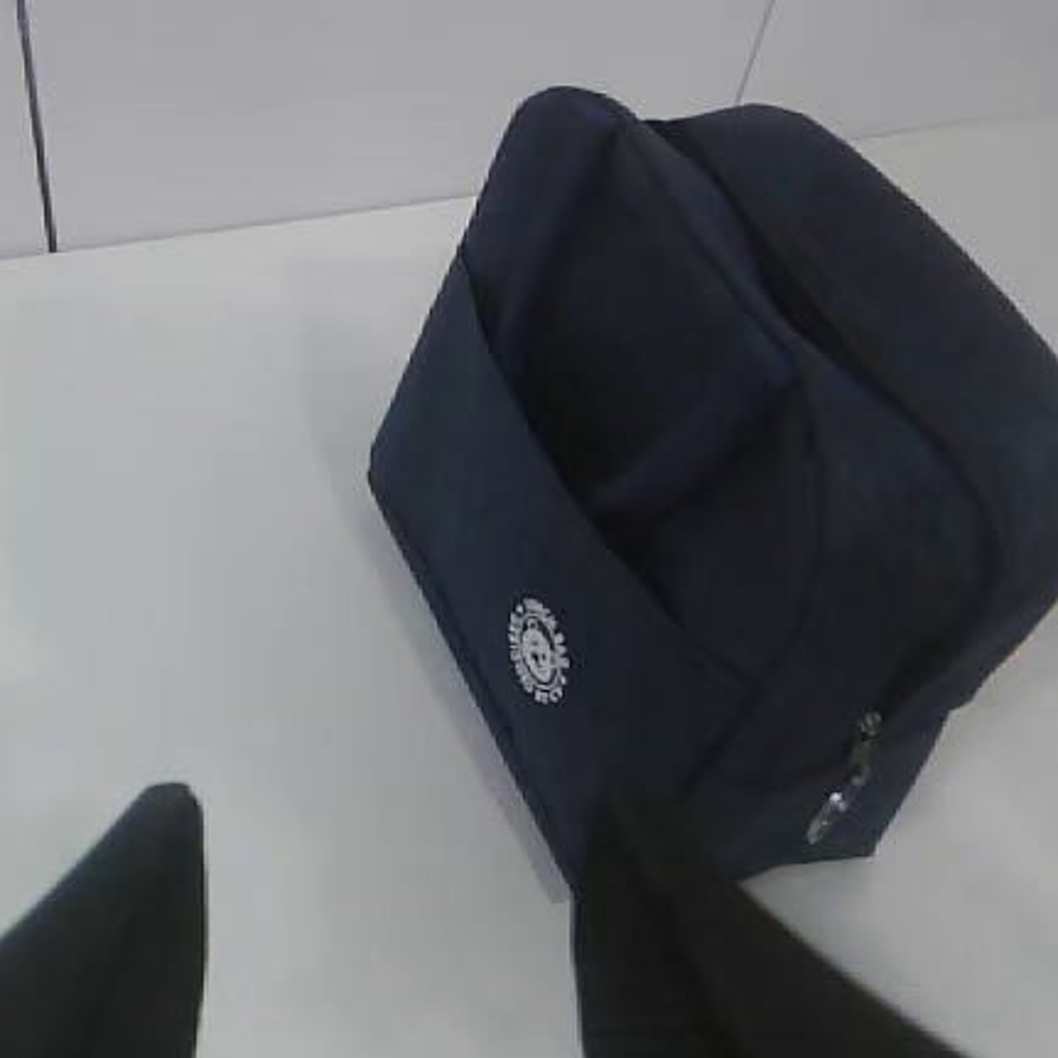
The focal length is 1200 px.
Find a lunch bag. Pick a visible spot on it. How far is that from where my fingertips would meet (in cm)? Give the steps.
Where the fingertips would meet: pixel (391, 868), depth ≈ 12.0 cm
Lunch bag: pixel (740, 470), depth ≈ 32.1 cm
Ahead = object depth - fingertip depth = 32.1 - 12.0 = 20.1 cm
Right of the fingertips ≈ 9.6 cm
Down from the fingertips ≈ -5.3 cm
Straight-line distance = sqrt(ahead^2 + right^2 + down^2) = sqrt(20.1^2 + 9.6^2 + (-5.3)^2) = 22.9 cm
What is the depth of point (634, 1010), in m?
0.097
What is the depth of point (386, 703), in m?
0.463
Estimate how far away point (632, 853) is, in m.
0.100
